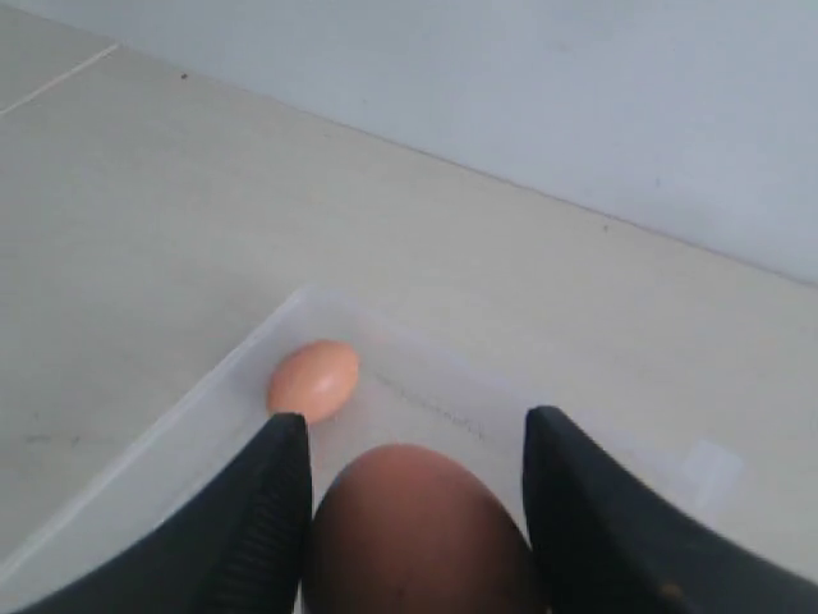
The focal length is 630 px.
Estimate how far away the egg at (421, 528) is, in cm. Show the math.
True size ≈ 3.4 cm
Edges: (312, 528), (517, 528)
Apparent size = 517 − 312 = 205 px
Depth = focal length × true size / apparent size = 630 × 3.4 / 205 = 10.4 cm
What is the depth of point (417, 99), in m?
0.516
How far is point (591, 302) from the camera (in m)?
0.424
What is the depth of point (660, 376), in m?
0.381
